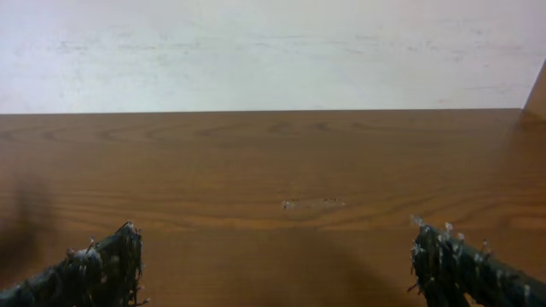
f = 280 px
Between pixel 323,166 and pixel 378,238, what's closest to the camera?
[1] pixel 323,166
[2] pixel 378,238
2
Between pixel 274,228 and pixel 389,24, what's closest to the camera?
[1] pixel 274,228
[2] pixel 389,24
1
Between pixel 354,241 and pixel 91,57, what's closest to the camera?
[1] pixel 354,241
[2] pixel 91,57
1
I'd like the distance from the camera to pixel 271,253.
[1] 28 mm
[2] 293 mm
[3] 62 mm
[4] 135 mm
2
